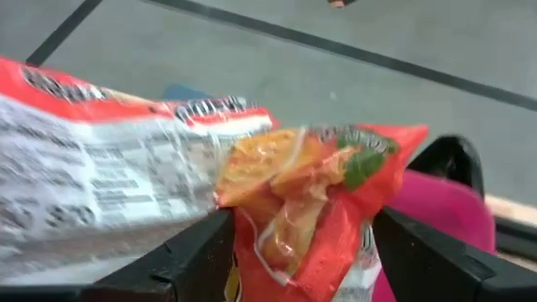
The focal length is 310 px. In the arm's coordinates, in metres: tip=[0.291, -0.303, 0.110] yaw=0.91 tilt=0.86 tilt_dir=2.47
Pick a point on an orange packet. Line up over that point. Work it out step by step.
Orange packet: pixel (303, 223)
Spot straight below the gripper: (311, 223)
Gap right in the image ≈ -0.004 m
Gap up in the image ≈ -0.003 m
Image right, in the arm's axes = (cos(yaw), sin(yaw)) = (cos(0.91), sin(0.91)) = (0.614, 0.790)
Image up, in the arm's axes = (-sin(yaw), cos(yaw)) = (-0.790, 0.614)
Move = gap right × image right + gap up × image up = -0.004 × (0.614, 0.790) + (-0.003) × (-0.790, 0.614) = (0.000, -0.005) m
Goal = tip + move = (0.291, -0.303) + (0.000, -0.005) = (0.291, -0.308) m
Distance to move = √(0.000² + (-0.005)²) = 0.005 m
Already lined up (within 0.02 m)? 0.005 < 0.02, so yes
